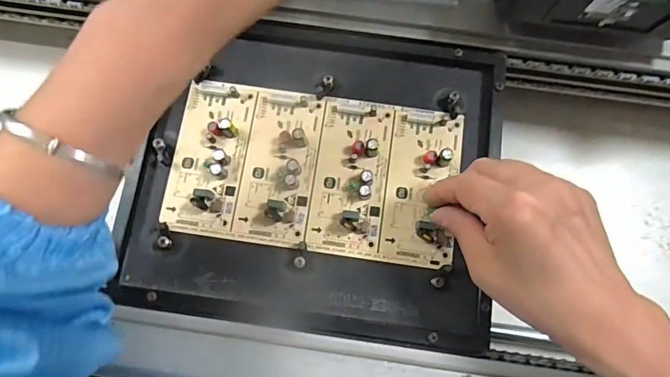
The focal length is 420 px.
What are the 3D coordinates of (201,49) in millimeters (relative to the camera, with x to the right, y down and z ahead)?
(-69, -71, 216)

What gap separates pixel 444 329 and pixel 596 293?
0.110 m

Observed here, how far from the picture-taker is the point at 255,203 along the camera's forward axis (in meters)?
0.327

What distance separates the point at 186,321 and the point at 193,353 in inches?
0.90

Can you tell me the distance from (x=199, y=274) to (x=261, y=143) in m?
0.111

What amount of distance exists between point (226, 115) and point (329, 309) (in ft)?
0.572

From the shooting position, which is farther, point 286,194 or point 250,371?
point 286,194

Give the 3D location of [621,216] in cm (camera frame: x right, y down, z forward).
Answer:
(29.9, 2.9, 44.0)

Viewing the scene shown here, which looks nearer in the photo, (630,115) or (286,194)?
(286,194)

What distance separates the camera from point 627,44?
342 millimetres

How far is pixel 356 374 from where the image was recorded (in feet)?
0.958

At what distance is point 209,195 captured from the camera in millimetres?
326

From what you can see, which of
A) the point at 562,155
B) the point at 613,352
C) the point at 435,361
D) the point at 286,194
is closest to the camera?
the point at 613,352

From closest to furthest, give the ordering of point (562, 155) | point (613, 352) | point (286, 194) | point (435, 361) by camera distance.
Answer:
point (613, 352)
point (435, 361)
point (286, 194)
point (562, 155)

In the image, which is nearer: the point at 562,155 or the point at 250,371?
the point at 250,371

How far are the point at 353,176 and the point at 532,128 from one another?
24.9cm

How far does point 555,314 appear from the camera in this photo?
8.98 inches

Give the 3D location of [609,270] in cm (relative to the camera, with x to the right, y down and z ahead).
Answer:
(15.1, 4.5, 23.2)

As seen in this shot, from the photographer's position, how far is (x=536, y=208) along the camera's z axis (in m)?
0.223

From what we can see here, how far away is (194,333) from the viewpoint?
30.3 centimetres

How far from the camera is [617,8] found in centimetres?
29.5

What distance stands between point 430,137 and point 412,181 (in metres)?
0.039

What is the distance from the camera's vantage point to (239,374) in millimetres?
294
